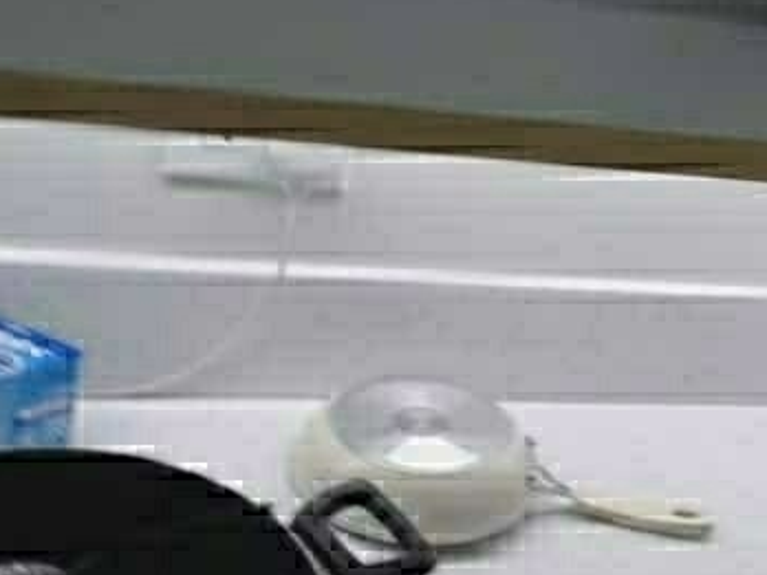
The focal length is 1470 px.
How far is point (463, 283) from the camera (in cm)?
87.7
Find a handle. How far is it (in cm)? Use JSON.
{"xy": [651, 516], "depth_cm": 82.7}
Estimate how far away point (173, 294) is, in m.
0.824
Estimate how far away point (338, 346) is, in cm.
88.1
